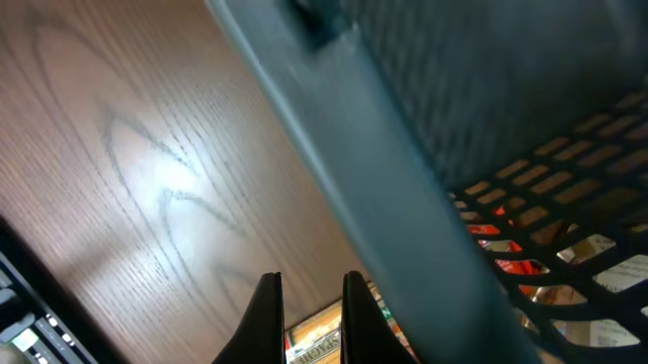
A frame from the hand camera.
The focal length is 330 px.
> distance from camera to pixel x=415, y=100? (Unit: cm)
The range from the camera to pixel x=415, y=100 is 28.7 cm.
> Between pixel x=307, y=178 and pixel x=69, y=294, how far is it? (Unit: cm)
A straight line from pixel x=69, y=294 to pixel x=307, y=178 would be 29.5 cm long.
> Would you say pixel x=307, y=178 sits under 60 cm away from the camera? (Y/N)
Y
